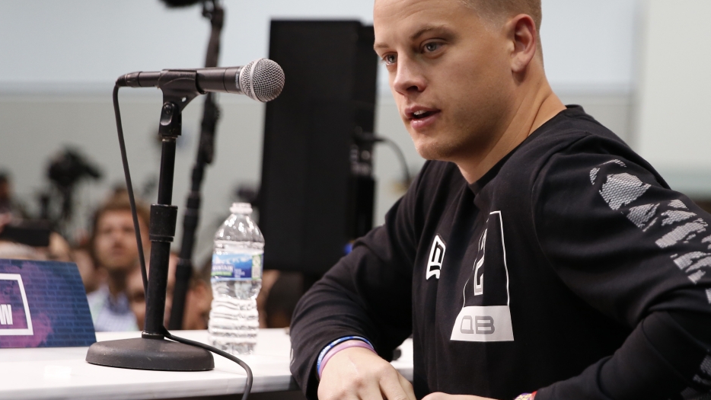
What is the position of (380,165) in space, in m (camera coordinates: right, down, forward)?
(0.12, -0.17, 4.18)

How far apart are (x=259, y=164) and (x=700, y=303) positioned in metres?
3.88

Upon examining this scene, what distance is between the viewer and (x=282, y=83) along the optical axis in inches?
43.6

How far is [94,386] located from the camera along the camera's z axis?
94 cm

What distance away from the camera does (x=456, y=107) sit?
105 cm

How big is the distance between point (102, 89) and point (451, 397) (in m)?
4.35

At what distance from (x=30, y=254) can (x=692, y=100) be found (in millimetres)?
2789

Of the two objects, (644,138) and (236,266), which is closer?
(236,266)

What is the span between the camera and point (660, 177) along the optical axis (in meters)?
0.91

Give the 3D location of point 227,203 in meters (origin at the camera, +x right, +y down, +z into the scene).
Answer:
(-0.66, 0.02, 4.41)

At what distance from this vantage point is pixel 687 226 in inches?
30.9

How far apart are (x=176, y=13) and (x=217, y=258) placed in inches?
142

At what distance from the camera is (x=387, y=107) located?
4.21 m

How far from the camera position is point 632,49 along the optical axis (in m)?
3.91

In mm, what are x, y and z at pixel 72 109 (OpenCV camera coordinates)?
(-1600, -515, 4887)

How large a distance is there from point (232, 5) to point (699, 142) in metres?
2.50

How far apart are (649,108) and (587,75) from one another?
34cm

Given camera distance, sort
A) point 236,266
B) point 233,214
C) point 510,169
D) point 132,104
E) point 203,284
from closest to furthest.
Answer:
point 510,169
point 236,266
point 233,214
point 203,284
point 132,104

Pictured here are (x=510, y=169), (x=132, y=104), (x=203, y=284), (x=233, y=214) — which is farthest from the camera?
(x=132, y=104)

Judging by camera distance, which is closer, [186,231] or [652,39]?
[186,231]

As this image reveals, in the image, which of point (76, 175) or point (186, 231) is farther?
point (76, 175)

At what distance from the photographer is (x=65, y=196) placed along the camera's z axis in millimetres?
4705

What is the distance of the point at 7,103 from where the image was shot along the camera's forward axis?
504 centimetres
